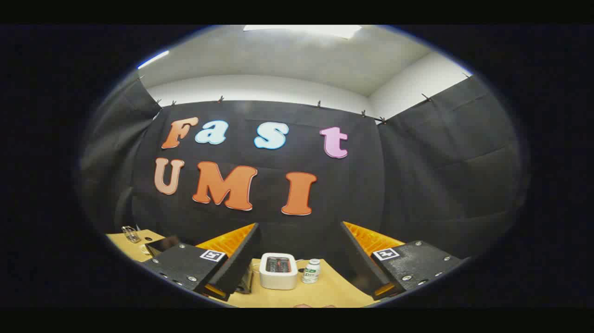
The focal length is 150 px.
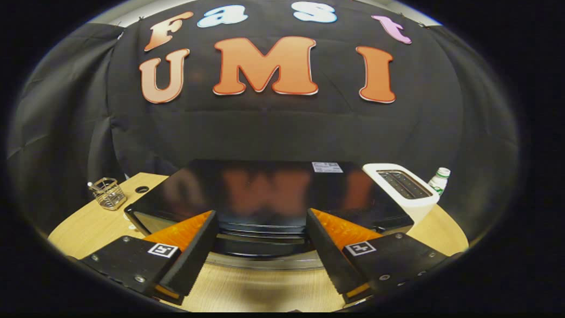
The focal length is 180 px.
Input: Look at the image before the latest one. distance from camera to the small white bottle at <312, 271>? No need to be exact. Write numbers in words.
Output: Forty-eight centimetres.
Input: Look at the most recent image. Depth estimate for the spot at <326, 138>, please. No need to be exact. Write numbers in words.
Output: Sixty-four centimetres.
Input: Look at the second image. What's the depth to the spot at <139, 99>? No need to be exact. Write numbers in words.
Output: Sixty-one centimetres.
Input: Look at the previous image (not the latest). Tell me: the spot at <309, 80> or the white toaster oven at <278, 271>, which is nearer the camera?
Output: The white toaster oven at <278, 271>.
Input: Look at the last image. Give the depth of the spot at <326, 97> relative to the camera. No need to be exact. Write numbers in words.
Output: Fifty-seven centimetres.
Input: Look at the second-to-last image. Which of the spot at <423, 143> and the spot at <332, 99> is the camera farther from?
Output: The spot at <332, 99>.
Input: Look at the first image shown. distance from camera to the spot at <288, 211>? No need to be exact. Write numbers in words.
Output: Seventy-eight centimetres.
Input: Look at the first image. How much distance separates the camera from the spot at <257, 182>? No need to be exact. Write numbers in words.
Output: Seventy-nine centimetres.
